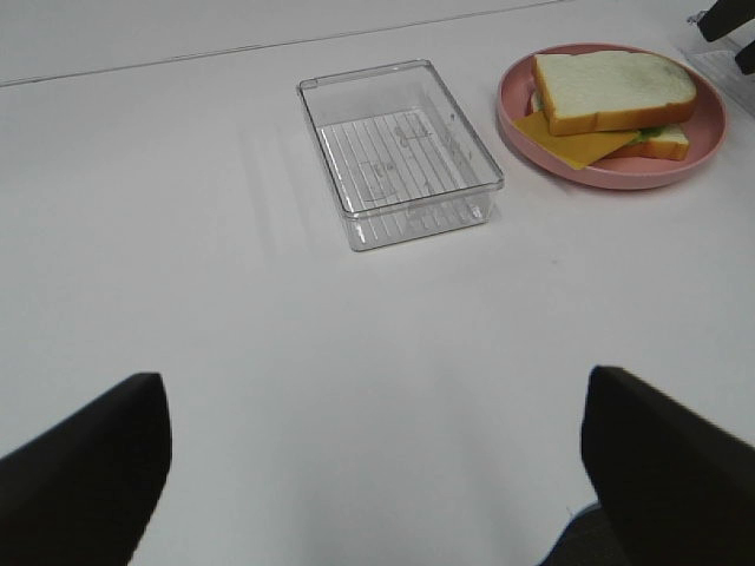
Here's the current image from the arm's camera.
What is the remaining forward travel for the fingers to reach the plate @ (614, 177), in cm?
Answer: 38.4 cm
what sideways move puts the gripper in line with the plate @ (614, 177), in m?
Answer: right 0.208 m
